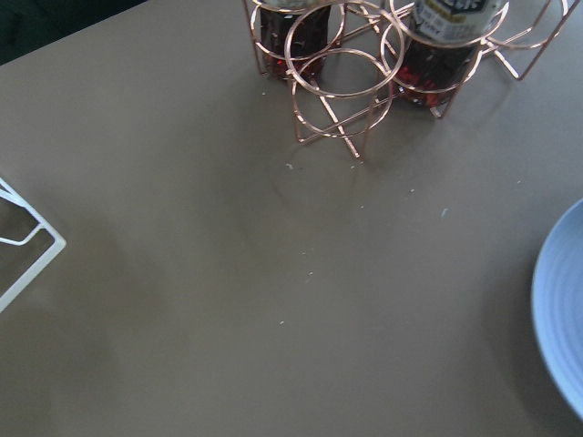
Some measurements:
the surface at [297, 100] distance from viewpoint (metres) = 0.430
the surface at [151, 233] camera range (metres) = 0.399
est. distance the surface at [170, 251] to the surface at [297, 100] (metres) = 0.195
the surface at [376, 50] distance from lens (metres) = 0.438
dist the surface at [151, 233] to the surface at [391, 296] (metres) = 0.227
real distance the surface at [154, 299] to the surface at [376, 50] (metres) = 0.330
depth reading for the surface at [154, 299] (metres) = 0.381
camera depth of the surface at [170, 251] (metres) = 0.393
